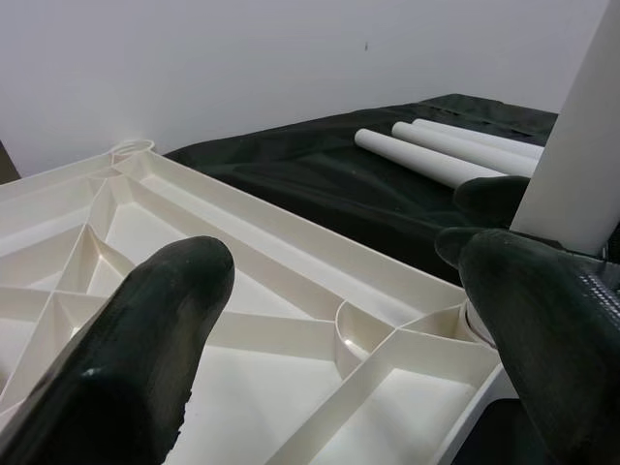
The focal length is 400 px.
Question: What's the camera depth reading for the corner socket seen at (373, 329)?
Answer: Close to 226 millimeters.

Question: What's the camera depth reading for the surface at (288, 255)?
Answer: Close to 328 millimeters.

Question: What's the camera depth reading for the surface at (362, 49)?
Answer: Close to 652 millimeters.

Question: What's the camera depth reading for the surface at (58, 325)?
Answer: Close to 258 millimeters.

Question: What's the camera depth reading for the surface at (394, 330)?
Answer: Close to 215 millimeters.

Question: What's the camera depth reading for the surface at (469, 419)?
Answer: Close to 183 millimeters.

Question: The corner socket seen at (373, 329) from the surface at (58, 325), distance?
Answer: Around 206 millimeters, point to point.

